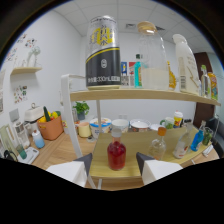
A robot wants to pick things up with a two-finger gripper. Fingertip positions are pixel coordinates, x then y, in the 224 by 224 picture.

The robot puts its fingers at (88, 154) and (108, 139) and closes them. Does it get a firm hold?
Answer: No

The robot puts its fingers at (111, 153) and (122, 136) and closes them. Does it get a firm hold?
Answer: Yes

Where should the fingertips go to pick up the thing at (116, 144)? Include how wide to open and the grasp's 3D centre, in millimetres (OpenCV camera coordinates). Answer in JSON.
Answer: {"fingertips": [[104, 141], [127, 147]], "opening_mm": 48, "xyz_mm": [7, 60, 157]}

